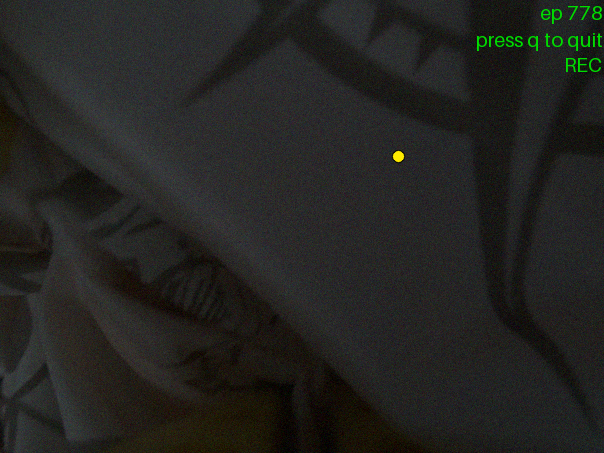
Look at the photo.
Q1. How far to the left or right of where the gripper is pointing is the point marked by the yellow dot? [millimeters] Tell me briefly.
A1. 11 mm right to line up with the point marked by the yellow dot.

